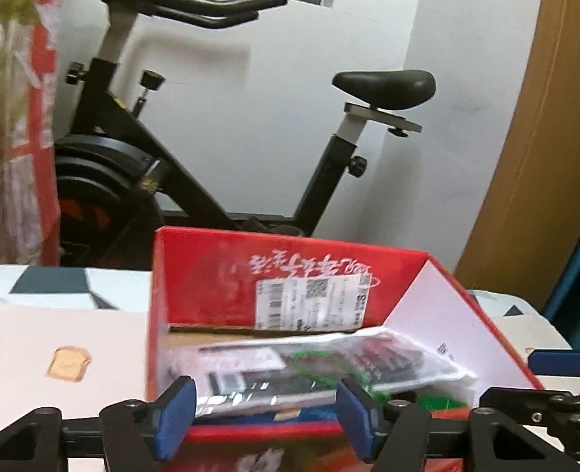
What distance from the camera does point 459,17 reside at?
0.863 m

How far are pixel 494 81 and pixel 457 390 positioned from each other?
0.722 meters

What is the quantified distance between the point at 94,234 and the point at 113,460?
914mm

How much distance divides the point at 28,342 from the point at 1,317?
0.060 meters

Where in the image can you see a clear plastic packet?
[314,374]

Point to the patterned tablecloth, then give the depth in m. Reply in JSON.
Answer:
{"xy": [23, 353], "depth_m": 0.325}

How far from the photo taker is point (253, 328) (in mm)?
425

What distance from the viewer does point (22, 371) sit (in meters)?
0.305

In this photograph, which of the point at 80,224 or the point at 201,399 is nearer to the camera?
the point at 201,399

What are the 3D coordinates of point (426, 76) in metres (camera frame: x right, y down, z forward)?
(0.313, -0.373, 0.824)

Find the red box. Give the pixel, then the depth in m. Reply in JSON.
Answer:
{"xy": [214, 272], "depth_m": 0.385}

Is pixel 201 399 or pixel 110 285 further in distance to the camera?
pixel 110 285

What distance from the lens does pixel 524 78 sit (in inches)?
25.77

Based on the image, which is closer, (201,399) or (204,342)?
(201,399)

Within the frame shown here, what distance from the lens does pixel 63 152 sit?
2.542ft

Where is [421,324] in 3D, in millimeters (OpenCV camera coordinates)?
(147, 94, 415)

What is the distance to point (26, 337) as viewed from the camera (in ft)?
1.136

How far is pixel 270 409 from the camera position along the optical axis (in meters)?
0.261

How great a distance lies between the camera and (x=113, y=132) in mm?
802

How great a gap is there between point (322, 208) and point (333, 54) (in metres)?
0.491
